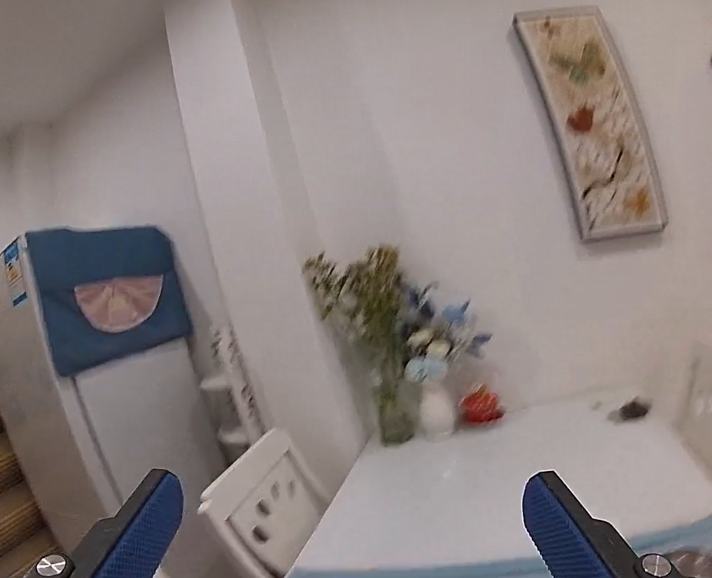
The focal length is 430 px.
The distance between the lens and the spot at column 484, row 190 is 40.5 in.
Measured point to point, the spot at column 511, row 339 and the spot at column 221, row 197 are 32.9 in apart.
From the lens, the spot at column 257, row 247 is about 40.6 in away.
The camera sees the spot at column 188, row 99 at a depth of 41.2 in.
